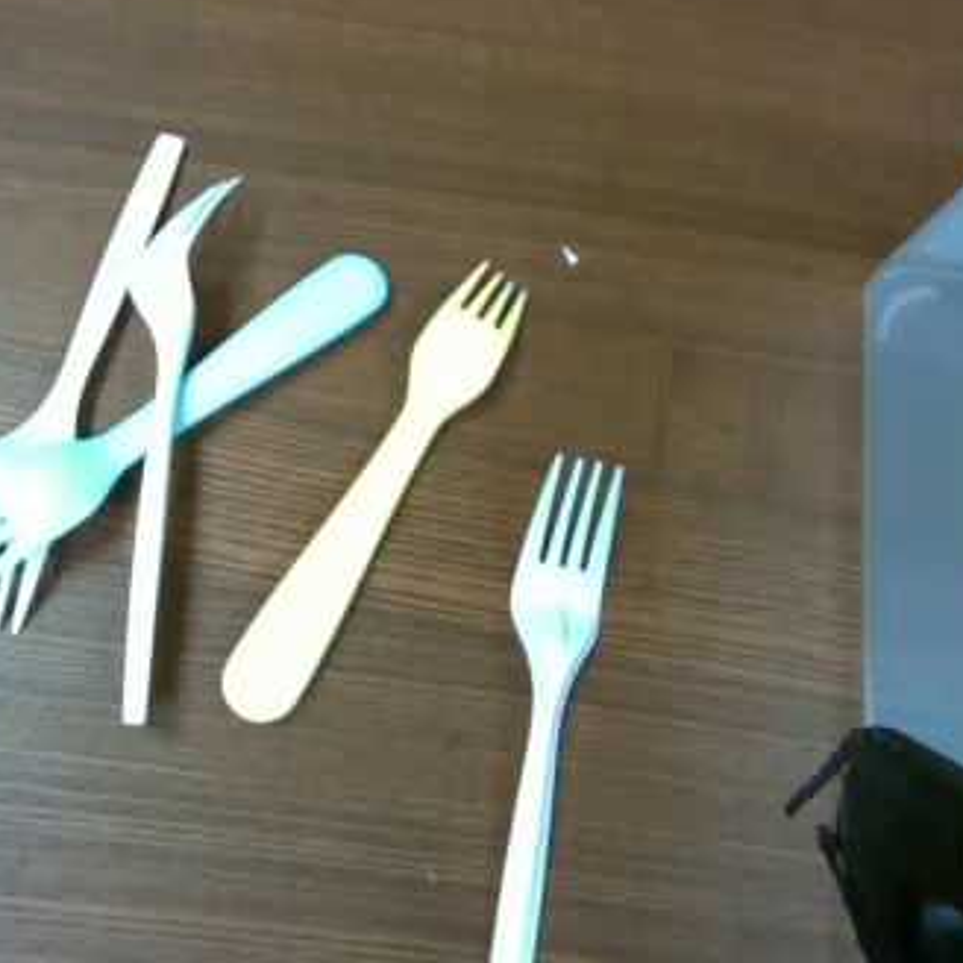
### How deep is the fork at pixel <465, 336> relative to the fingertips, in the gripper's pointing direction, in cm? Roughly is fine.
21 cm.

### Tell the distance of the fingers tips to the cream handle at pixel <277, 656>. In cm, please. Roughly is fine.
18 cm.

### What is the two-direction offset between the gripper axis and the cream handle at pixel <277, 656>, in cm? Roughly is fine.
3 cm to the left / 10 cm down.

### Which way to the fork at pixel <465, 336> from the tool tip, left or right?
Right.

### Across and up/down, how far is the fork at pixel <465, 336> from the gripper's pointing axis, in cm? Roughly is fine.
2 cm to the right / 3 cm down.

